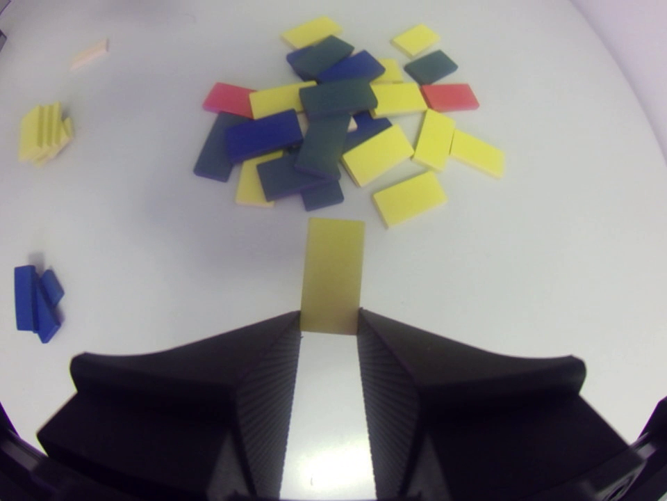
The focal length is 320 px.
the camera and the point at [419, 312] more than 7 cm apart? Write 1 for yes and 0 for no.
1

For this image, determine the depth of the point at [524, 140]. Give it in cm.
20.0

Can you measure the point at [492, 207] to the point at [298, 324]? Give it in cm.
14.3

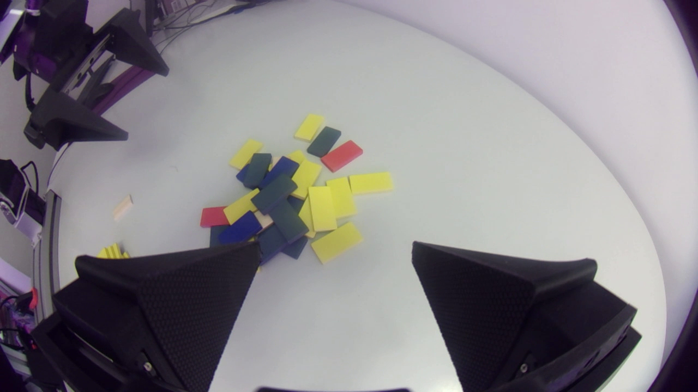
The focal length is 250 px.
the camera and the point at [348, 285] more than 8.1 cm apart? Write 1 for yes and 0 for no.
1

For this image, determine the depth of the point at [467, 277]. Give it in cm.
6.6

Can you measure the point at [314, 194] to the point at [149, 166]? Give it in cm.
25.7

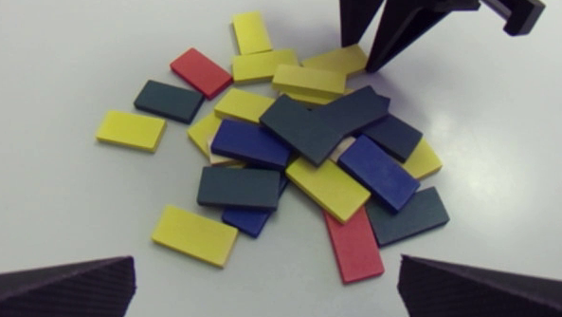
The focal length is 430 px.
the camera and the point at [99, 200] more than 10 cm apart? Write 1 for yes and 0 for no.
1

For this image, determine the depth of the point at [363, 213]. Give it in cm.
21.9

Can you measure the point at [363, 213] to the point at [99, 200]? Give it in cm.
14.8

